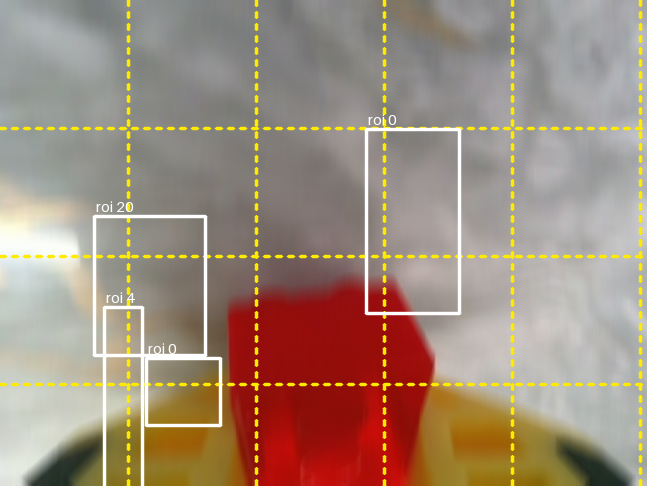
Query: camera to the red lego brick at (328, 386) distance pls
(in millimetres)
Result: 63
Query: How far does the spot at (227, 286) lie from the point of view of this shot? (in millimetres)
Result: 86
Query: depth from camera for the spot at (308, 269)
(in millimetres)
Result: 89
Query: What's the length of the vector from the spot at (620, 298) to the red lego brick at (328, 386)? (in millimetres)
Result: 105
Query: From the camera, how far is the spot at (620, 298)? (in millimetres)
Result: 122
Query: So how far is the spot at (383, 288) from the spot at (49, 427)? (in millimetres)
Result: 79
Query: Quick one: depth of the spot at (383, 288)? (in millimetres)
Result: 80
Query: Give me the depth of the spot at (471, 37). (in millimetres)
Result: 74
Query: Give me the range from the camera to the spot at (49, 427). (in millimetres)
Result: 91
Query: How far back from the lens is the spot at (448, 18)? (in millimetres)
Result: 72
